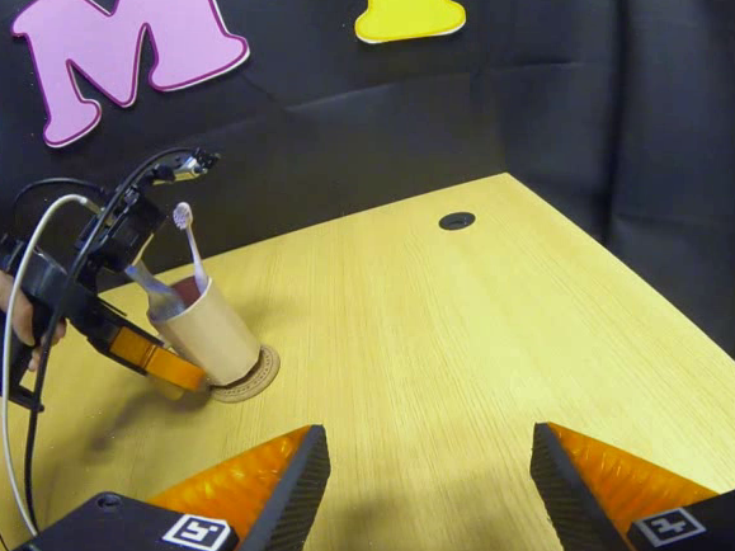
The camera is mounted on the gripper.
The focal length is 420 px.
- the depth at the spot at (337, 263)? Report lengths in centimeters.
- About 55.0 cm.
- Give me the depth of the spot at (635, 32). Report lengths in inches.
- That's 16.6 in.
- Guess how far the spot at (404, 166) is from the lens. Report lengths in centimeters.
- Maybe 63.5 cm.
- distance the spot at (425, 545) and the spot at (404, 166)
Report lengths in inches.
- I'd say 23.0 in.
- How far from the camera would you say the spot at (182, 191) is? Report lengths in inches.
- It's about 23.9 in away.
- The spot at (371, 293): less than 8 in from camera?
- no
